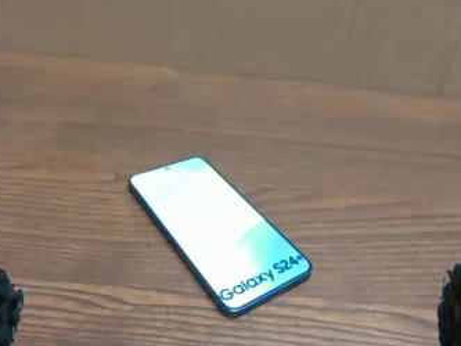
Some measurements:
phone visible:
yep
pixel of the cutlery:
no cutlery visible
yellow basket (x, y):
no yellow basket visible
